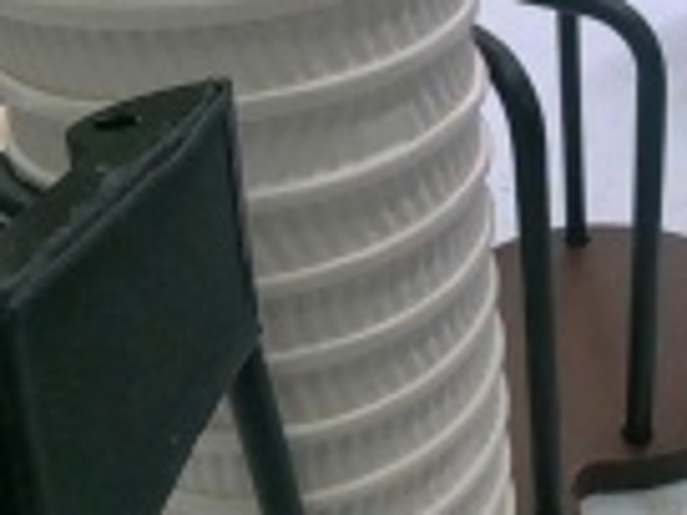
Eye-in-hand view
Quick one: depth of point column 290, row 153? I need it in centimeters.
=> About 16.0 cm
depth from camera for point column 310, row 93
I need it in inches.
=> About 6.1 in
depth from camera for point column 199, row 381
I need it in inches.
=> About 3.8 in
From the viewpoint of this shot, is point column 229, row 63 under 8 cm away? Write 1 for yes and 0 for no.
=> 0
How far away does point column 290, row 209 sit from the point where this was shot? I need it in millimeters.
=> About 164 mm
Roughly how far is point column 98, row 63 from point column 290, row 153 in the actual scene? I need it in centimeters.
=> About 2.8 cm
